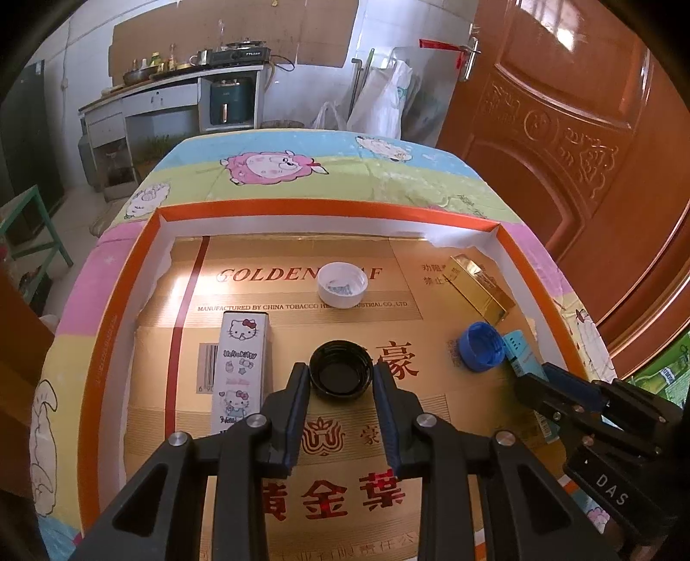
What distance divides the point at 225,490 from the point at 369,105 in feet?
4.779

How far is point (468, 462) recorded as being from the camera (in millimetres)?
61

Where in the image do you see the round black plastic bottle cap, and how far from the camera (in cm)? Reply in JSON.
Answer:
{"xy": [342, 368], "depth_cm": 12.6}

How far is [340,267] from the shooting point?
16.6cm

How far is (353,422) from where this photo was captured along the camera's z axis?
0.398 feet

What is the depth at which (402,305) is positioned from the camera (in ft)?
0.554

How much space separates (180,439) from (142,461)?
0.068 meters

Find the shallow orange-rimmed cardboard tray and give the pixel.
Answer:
(99, 345)

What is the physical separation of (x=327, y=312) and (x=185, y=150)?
364 millimetres

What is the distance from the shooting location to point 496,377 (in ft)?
0.481

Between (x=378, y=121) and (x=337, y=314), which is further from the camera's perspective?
(x=378, y=121)

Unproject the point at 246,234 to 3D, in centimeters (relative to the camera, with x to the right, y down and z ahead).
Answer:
(-7.4, -5.1, 18.9)

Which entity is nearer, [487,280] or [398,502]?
[398,502]

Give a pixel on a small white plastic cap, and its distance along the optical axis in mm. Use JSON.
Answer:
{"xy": [342, 285], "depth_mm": 158}

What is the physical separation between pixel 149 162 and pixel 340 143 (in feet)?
5.108

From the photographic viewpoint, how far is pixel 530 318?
0.586ft

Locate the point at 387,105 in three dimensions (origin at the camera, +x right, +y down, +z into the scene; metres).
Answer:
(0.214, -0.932, 0.992)

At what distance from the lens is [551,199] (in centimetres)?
44.6

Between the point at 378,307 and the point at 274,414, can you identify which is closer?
the point at 274,414

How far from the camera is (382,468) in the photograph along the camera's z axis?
109 mm
